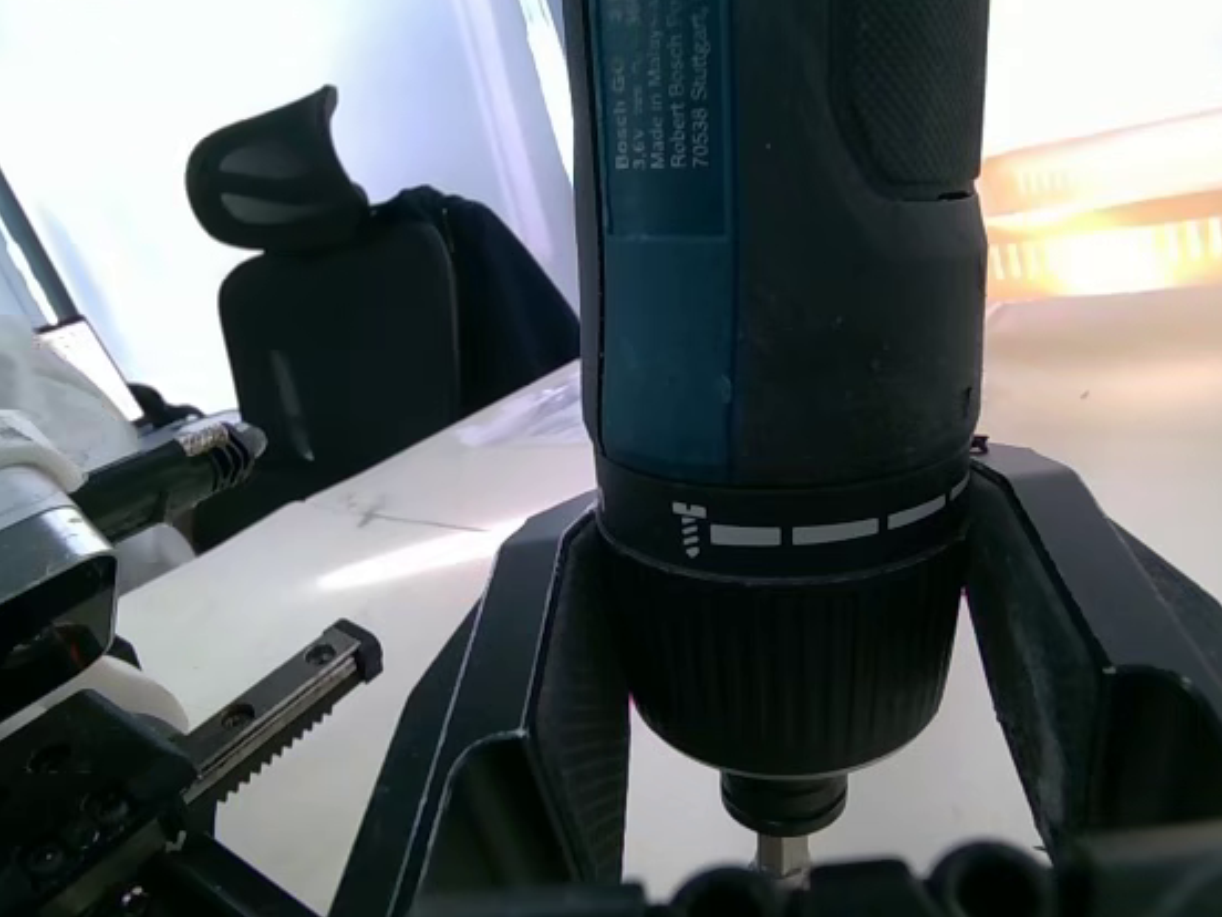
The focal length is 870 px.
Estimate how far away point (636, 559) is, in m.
0.082
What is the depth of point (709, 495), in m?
0.076
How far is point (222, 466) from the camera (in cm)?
15.3
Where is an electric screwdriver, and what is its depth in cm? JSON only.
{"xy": [780, 78], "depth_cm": 6.6}
